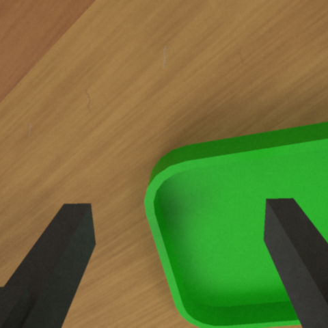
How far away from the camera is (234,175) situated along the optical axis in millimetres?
178

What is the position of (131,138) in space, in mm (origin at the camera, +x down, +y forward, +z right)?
(-13, 177, -17)

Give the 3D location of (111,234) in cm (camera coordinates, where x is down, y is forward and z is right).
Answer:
(4.3, 21.1, -3.2)

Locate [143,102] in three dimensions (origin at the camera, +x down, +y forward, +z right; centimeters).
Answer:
(-3.0, 16.7, -1.0)

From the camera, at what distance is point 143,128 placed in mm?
173

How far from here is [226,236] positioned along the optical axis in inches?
7.82

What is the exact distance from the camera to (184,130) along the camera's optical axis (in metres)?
0.172

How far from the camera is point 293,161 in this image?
0.560 ft

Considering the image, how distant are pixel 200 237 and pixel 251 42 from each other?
4.38 inches

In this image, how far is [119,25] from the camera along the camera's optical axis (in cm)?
15.0

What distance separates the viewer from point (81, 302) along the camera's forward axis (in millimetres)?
245

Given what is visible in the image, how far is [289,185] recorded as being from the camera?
0.583 ft

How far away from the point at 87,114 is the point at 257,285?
0.149 metres

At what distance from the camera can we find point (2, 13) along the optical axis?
15.3 cm
